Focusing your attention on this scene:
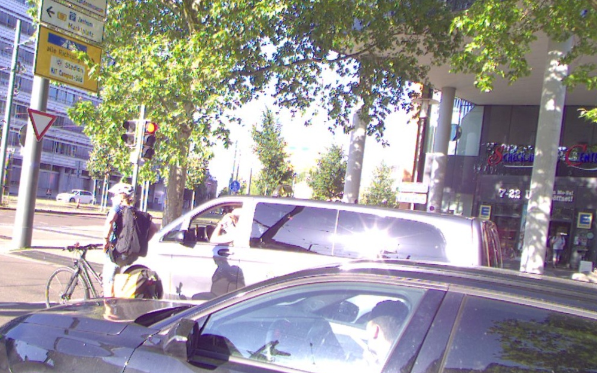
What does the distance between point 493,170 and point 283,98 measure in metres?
21.5

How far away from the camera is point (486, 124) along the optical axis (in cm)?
4047

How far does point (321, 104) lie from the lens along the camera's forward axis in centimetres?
1810

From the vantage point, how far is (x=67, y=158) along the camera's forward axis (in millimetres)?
76086

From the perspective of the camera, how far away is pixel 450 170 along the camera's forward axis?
41.1 m

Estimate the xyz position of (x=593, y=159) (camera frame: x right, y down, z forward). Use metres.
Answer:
(15.42, -1.31, 34.01)

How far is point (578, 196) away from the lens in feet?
109

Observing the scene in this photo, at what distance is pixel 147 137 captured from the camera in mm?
12628

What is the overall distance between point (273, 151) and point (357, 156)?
7757 millimetres

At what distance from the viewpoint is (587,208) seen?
3302 centimetres

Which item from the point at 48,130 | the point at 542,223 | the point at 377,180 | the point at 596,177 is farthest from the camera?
the point at 377,180

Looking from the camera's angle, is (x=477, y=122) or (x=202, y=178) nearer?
(x=477, y=122)

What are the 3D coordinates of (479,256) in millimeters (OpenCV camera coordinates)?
(1839, 705, 6404)

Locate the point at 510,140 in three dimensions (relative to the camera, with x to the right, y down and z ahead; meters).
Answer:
(13.88, -2.86, 41.89)

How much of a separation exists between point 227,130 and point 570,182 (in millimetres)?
24141

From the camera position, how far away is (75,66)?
14714mm

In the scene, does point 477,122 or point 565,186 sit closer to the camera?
point 565,186

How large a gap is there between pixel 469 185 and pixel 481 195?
3429 millimetres

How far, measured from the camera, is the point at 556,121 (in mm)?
24560

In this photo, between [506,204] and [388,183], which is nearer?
[506,204]

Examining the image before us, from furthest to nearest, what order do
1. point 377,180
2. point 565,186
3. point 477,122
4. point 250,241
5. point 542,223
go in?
point 377,180, point 477,122, point 565,186, point 542,223, point 250,241

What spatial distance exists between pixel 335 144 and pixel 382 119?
26.1 metres

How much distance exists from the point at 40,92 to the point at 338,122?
62.7 m
